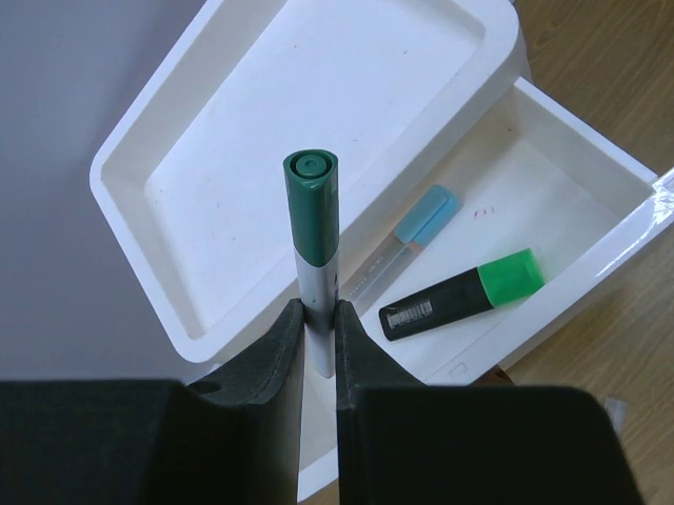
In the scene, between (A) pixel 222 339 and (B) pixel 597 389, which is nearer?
(A) pixel 222 339

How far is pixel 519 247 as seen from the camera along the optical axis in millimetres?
256

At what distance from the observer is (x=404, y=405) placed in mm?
33

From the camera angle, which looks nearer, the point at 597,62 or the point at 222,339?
the point at 222,339

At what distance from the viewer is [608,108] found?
393 millimetres

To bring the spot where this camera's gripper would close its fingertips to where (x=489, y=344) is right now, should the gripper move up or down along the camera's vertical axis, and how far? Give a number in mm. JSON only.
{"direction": "down", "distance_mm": 22}

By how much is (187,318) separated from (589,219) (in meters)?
0.256

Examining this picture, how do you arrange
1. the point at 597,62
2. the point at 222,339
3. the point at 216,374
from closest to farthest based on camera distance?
the point at 216,374
the point at 222,339
the point at 597,62

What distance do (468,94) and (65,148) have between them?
295mm

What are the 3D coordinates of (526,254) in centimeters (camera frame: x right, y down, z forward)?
(10.8, -0.2, 23.9)

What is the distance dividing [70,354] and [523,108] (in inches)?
18.34

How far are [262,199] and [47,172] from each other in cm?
18.2

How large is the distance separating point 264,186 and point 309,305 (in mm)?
155

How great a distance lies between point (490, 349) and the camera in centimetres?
19.2

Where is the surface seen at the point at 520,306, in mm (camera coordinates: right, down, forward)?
(83, 23, 189)

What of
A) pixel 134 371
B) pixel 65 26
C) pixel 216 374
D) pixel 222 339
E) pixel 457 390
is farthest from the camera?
pixel 134 371

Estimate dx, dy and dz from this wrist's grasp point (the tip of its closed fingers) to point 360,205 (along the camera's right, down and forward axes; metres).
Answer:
(0.017, -0.046, 0.070)

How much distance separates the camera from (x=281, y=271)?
0.775 ft

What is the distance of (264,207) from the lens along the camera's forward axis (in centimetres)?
26.7

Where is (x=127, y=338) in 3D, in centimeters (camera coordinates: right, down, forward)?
(-23.7, 9.0, 45.9)

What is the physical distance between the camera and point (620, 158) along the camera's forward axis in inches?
7.05

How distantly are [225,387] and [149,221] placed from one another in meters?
0.281

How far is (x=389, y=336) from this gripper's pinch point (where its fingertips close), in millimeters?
135

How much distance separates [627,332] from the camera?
349 millimetres

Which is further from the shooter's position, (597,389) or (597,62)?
(597,62)

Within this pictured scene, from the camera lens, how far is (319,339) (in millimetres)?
146

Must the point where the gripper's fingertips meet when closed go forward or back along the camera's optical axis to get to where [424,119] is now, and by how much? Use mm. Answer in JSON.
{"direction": "forward", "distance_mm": 59}
